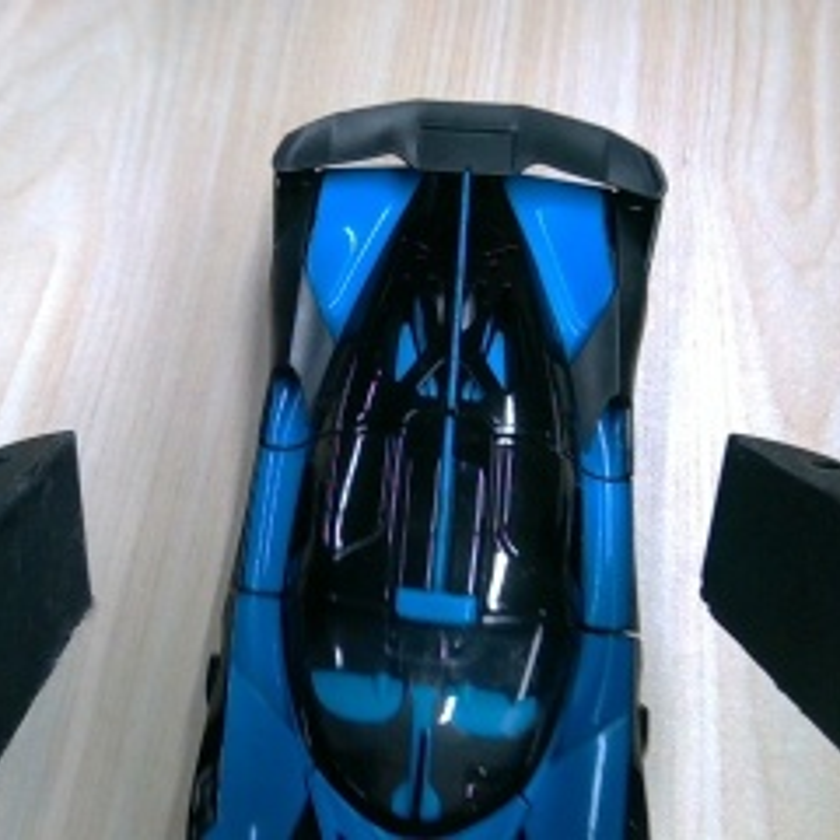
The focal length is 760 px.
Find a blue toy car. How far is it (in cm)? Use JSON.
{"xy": [425, 691], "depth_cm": 10.5}
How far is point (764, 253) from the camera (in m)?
0.158
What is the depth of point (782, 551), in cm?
8.3
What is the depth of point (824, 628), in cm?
7.8
